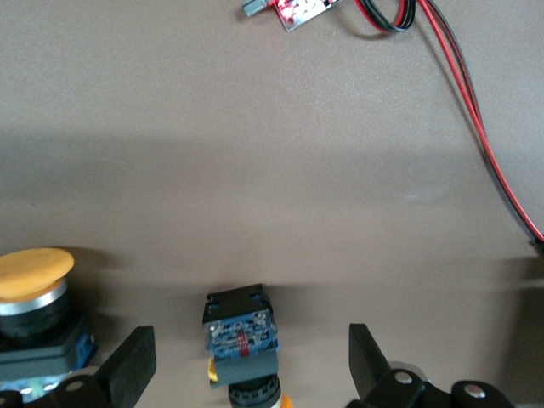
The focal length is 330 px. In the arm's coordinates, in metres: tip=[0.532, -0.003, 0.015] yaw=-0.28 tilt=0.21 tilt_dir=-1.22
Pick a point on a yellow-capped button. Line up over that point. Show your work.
Yellow-capped button: pixel (242, 348)
Going straight down, the gripper lands at: (254, 332)
Gap right in the image: about -0.006 m
Gap up in the image: about -0.008 m
Image right, in the arm's axes = (cos(yaw), sin(yaw)) = (cos(-0.28), sin(-0.28)) = (0.961, -0.276)
Image up, in the arm's axes = (-sin(yaw), cos(yaw)) = (0.276, 0.961)
Move = gap right * image right + gap up * image up = -0.006 * (0.961, -0.276) + (-0.008) * (0.276, 0.961) = (-0.008, -0.006) m
New position = tip + move = (0.532, -0.003) + (-0.008, -0.006) = (0.524, -0.009) m
Distance to move = sqrt((-0.008)^2 + (-0.006)^2) = 0.010 m
Already lined up (within 0.02 m)? 0.010 < 0.02, so yes
